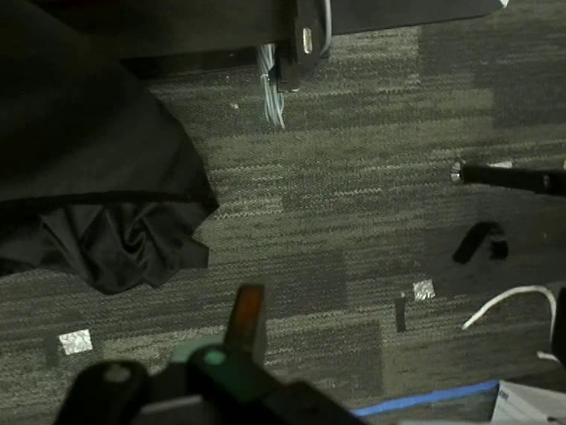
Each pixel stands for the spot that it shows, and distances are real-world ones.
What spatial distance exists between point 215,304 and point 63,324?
343 millimetres

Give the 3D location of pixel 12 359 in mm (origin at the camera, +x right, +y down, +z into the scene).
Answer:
(-612, 334, 1250)

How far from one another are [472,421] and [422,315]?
35.0 centimetres

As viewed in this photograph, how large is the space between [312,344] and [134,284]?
452 mm

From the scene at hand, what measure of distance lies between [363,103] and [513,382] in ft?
2.814

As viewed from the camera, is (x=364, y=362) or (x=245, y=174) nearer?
(x=245, y=174)

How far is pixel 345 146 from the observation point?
1277mm

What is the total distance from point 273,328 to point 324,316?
12.9 centimetres

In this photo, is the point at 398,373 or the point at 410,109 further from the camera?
the point at 398,373

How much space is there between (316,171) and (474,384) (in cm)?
72.0

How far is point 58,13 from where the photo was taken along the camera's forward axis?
0.429 metres

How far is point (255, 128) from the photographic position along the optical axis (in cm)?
124.5

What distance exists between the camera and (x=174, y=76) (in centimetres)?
120.7

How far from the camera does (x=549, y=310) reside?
1414 mm

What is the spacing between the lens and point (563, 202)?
4.498ft

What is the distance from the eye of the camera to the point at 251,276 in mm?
1293

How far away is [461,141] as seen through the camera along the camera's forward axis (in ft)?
4.299

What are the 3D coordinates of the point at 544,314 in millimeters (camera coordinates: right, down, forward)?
(705, 274, 1414)

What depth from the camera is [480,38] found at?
1.279 metres

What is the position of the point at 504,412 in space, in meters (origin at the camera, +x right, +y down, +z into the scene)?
(0.596, 0.539, 1.411)
